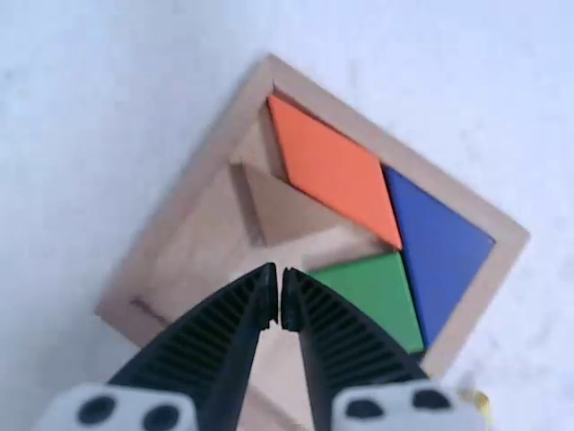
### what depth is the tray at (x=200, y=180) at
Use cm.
15.9 cm

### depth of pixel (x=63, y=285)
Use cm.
16.1 cm

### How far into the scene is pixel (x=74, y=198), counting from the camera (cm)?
16.3 cm

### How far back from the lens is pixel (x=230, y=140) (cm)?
15.9 cm

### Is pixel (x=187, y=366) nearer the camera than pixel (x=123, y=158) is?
Yes

